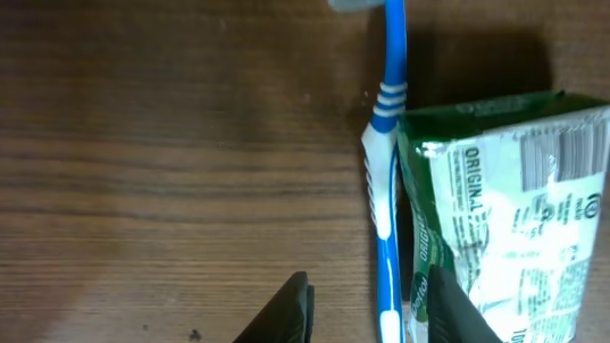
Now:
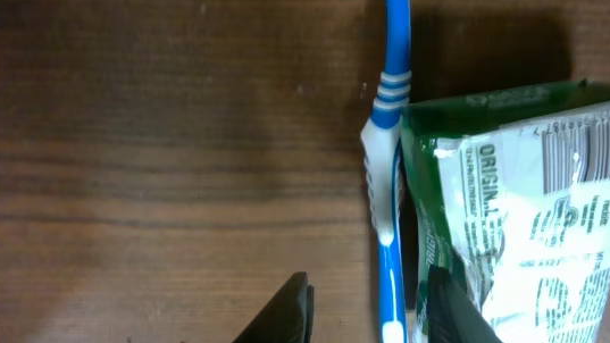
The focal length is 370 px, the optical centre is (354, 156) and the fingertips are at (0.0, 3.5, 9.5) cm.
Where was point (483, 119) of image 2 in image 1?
[469, 125]
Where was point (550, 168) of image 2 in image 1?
[528, 169]
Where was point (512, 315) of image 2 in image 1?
[498, 301]
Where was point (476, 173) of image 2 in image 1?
[462, 172]
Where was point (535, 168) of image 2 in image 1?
[515, 169]
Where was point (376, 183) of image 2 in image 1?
[375, 182]
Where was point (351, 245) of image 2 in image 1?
[352, 239]
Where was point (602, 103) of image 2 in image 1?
[574, 112]
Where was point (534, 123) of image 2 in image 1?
[513, 129]
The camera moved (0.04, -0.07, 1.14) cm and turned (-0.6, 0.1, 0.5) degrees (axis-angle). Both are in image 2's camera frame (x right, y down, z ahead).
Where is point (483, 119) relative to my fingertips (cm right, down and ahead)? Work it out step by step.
Same point in image 1: (469, 125)
Lens distortion: small
Corrected for the turn = (469, 125) rotated by (0.6, -0.1, -0.5) degrees = (468, 120)
Disparity in x = 468 - 483 = -15 px
Pixels from centre = 468 - 354 = 114 px
Depth = (focal length * move right - pixels from centre * move ahead) / disparity = (370 * 0.04 - 114 * 1.14) / (-15) = (14.8 - 129.96) / (-15) = -115.16 / (-15) = 7.7 cm
Right of the camera = (x - centre x) * depth / focal length = (483 - 354) * 7.7 / 370 = 2.7 cm
Down from the camera = (y - centre y) * depth / focal length = (119 - 156) * 7.7 / 370 = -0.8 cm
Offset = (right, down, depth) - fingertips = (2.7, -0.8, 7.7) - (0.0, 3.5, 9.5) = (2.7, -4.3, -1.8) cm
Between the fingers? no
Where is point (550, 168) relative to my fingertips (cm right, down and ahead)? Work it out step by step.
Same point in image 1: (528, 169)
Lens distortion: small
Corrected for the turn = (528, 169) rotated by (0.6, -0.1, -0.5) degrees = (527, 164)
Disparity in x = 527 - 550 = -23 px
Pixels from centre = 527 - 354 = 173 px
Depth = (focal length * move right - pixels from centre * move ahead) / disparity = (370 * 0.04 - 173 * 1.14) / (-23) = (14.8 - 197.22) / (-23) = -182.42 / (-23) = 7.9 cm
Right of the camera = (x - centre x) * depth / focal length = (550 - 354) * 7.9 / 370 = 4.2 cm
Down from the camera = (y - centre y) * depth / focal length = (168 - 156) * 7.9 / 370 = 0.3 cm
Offset = (right, down, depth) - fingertips = (4.2, 0.3, 7.9) - (0.0, 3.5, 9.5) = (4.2, -3.2, -1.6) cm
Between the fingers? no
